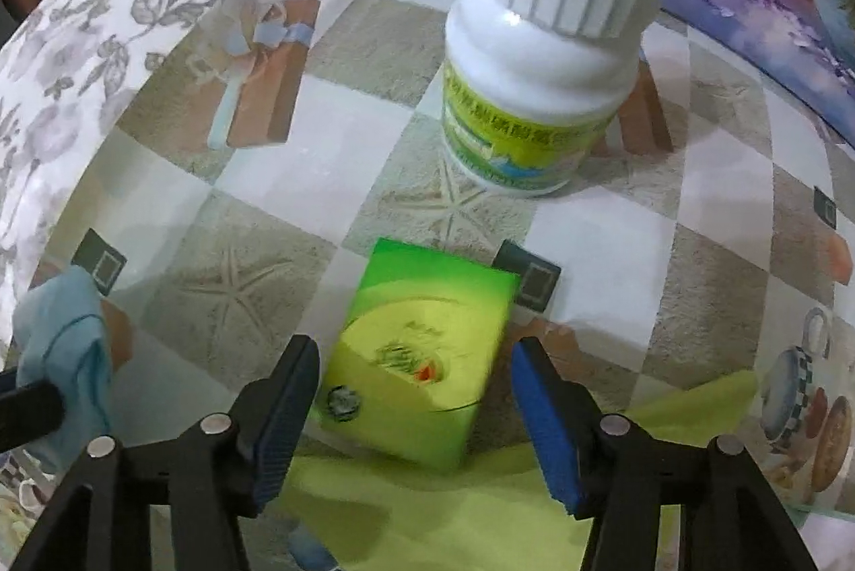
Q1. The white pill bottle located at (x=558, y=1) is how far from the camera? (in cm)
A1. 7.2 cm or so.

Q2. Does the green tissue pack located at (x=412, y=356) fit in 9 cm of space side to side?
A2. yes

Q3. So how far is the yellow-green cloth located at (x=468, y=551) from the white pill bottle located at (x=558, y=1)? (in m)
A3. Best guess: 0.165 m.

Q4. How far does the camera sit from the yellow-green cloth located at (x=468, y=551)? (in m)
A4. Depth: 0.113 m.

